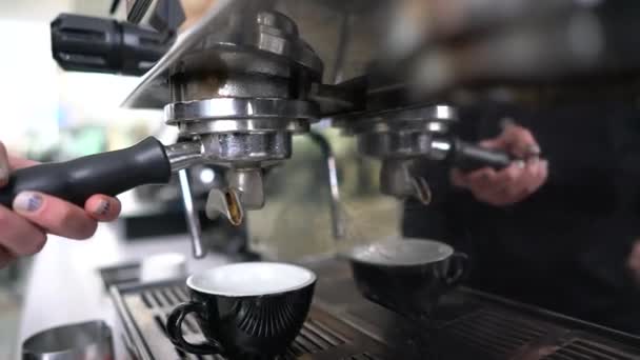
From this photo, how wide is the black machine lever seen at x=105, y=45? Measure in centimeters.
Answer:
about 3.7 cm
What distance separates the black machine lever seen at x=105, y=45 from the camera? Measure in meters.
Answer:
about 0.432 m
